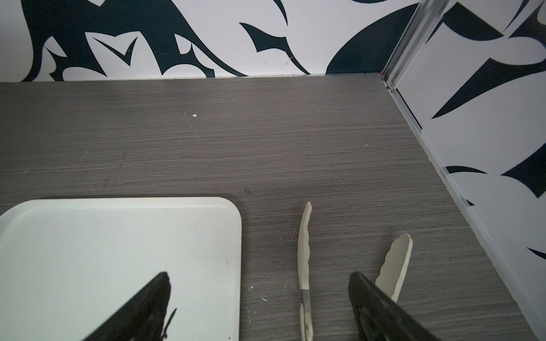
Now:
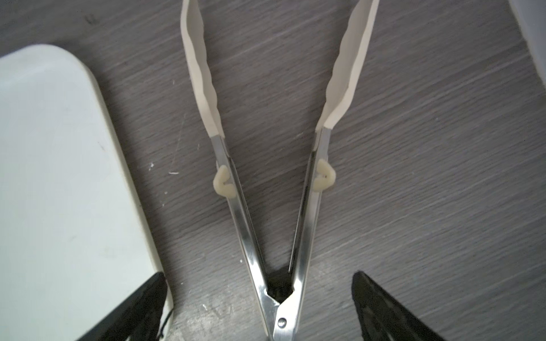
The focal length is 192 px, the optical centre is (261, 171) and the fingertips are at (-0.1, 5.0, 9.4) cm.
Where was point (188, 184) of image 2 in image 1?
[271, 312]
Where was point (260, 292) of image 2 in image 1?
out of view
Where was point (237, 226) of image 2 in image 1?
out of view
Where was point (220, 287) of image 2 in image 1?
out of view
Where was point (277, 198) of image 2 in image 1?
out of view
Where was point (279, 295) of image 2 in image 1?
out of view
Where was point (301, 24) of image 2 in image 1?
[361, 235]
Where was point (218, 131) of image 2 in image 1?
[308, 287]
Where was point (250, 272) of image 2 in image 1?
out of view
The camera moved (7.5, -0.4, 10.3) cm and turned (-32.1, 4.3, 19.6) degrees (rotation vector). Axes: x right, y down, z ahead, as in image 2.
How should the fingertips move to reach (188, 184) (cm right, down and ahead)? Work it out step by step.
Match in image 1: (271, 312)
Lens distortion: small
Corrected for the turn = (271, 312) rotated by (32.1, -4.3, -19.6) degrees = (277, 180)
Disparity in x = 277 - 188 = 89 px
Pixels from centre = 277 - 261 = 16 px
Depth = (focal length × move right - pixels from centre × move ahead) / disparity = (192 × 7.5 - 16 × 10.3) / 89 = (1440 - 164.8) / 89 = 1275.2 / 89 = 14.3 cm
Right of the camera = (x - centre x) × depth / focal length = (188 - 261) × 14.3 / 192 = -5.4 cm
Down from the camera = (y - centre y) × depth / focal length = (184 - 171) × 14.3 / 192 = 1.0 cm
From the fingertips = (right, down, depth) - fingertips = (-5.4, 1.0, 14.3) - (-0.1, 5.0, 9.4) = (-5.3, -4.0, 4.9) cm
Between the fingers? no
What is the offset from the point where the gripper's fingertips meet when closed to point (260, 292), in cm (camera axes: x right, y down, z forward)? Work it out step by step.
Match in image 1: out of view, so can't triangulate
Depth ≈ 12.7 cm
Right of the camera ≈ 0.0 cm
Down from the camera ≈ 7.5 cm
From the fingertips = (right, down, depth) - fingertips = (0.0, 7.5, 12.7) - (-0.1, 5.0, 9.4) = (0.1, 2.5, 3.3) cm
Between the fingers? no
